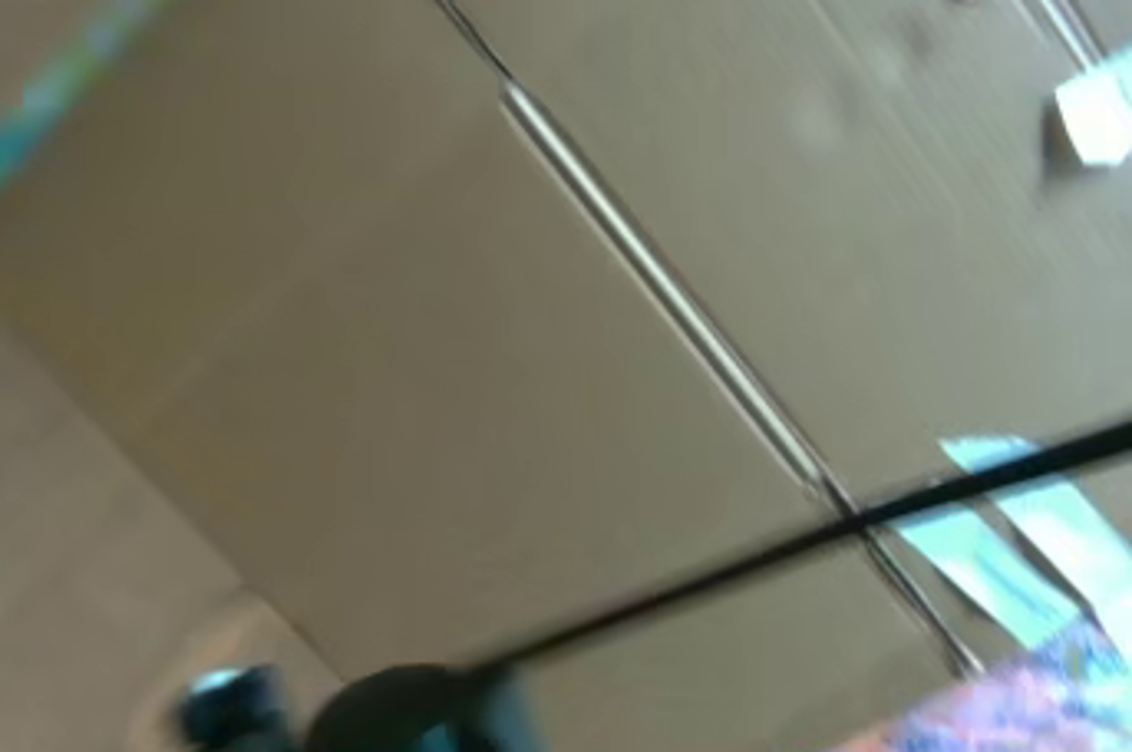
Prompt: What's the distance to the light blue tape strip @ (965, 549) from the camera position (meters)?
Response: 0.859 m

